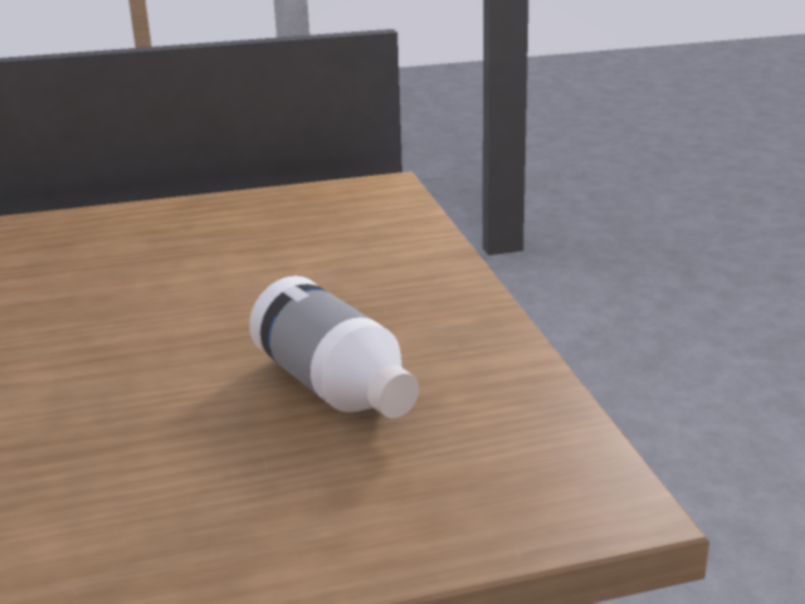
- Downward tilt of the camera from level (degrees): 26
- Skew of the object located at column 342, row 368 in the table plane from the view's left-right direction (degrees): 55
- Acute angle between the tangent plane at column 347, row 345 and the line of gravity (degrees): 49
